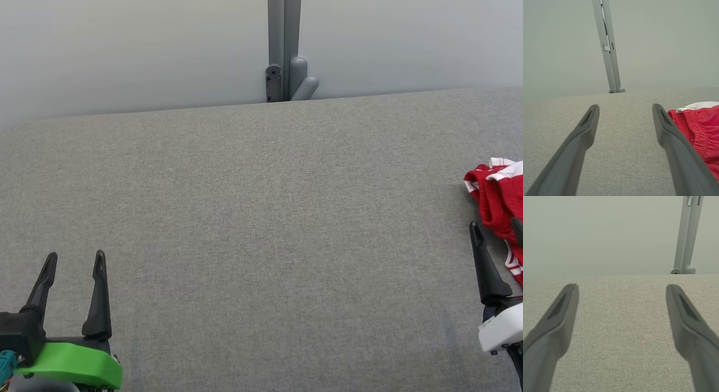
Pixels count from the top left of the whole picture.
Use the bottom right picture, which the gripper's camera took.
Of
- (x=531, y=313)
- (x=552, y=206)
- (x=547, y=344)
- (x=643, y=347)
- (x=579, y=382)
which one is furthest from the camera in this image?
(x=552, y=206)

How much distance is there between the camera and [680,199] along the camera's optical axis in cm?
69.1

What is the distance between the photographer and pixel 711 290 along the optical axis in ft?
1.461

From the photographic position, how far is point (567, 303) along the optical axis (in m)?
0.091

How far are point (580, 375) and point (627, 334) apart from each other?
9.1 cm

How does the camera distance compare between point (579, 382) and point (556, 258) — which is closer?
point (579, 382)

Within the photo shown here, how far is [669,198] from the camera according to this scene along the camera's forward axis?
2.251 ft

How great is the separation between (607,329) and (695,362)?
10.46 inches

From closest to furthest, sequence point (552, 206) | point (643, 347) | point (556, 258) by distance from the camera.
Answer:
point (643, 347) < point (552, 206) < point (556, 258)

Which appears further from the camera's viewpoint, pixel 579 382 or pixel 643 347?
pixel 643 347

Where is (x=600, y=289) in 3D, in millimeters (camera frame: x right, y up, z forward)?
(-41, 10, 442)

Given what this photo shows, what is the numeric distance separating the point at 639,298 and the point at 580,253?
1.408 ft

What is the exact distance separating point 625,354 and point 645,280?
0.223m

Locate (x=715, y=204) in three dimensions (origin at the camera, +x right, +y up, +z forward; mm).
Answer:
(313, 297, 712)

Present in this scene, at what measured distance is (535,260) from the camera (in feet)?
2.543

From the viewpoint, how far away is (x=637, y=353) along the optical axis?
30.1cm

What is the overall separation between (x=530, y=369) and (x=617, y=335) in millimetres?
265

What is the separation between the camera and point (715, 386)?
0.067 meters

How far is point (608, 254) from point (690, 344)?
71.7cm

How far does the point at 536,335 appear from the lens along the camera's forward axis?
7.5 centimetres

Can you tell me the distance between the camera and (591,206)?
68.7 cm

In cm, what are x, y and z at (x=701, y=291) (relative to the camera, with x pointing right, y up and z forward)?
(16.0, 0.7, 44.0)
